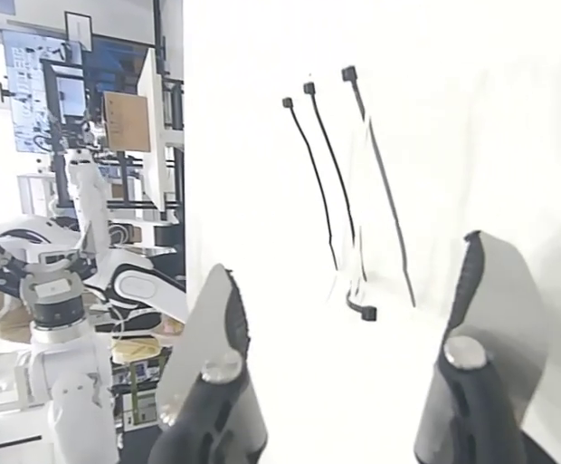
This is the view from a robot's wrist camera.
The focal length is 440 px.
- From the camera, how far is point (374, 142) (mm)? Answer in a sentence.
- Seen from the camera, point (374, 142) lies at a depth of 214 millimetres.
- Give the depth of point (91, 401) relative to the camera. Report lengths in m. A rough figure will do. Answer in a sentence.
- The camera sees point (91, 401) at a depth of 0.65 metres.
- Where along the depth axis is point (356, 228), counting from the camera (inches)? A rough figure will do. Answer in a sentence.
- The depth of point (356, 228) is 9 inches.
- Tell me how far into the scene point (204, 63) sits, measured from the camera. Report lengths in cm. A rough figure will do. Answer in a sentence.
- Point (204, 63) has a depth from the camera of 60 centimetres.
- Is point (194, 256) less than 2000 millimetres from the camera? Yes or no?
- yes
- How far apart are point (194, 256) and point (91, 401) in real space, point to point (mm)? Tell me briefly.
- Straight-line distance, point (194, 256) to point (91, 401): 275 millimetres.
